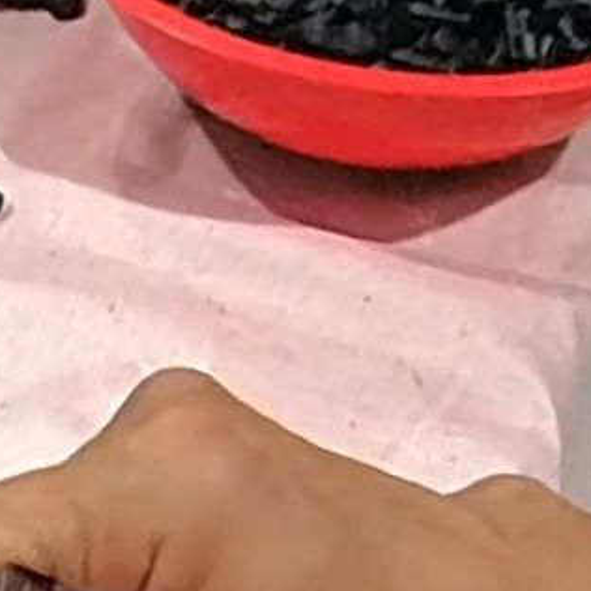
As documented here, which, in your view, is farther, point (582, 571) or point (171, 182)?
point (171, 182)

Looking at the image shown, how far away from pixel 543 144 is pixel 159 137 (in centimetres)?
14.1

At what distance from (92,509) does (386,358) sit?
0.226m

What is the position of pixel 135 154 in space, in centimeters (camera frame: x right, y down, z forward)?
(-5.9, -5.2, 50.9)

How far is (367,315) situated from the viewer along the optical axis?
0.451 m

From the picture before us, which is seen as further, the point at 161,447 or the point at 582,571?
the point at 582,571

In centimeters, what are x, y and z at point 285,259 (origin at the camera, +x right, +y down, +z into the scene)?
(-0.3, -1.2, 46.6)

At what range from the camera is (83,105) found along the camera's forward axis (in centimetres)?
52.8

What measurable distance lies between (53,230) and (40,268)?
0.019m

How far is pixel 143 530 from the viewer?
0.225m

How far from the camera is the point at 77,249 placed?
462 mm

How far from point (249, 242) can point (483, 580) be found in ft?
0.743

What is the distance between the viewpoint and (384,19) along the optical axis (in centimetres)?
50.4

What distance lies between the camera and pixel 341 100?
441 mm

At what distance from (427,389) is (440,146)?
0.092 m

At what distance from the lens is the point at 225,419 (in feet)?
0.798

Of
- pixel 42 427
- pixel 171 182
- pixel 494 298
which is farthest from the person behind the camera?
pixel 171 182

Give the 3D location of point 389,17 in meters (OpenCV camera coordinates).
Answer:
(0.034, -0.101, 0.506)

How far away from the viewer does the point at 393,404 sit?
427mm

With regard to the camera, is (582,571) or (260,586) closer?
(260,586)

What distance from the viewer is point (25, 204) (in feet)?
1.570

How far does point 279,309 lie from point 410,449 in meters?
0.069

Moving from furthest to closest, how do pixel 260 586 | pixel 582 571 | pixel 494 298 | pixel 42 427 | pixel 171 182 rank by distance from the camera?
pixel 171 182, pixel 494 298, pixel 42 427, pixel 582 571, pixel 260 586
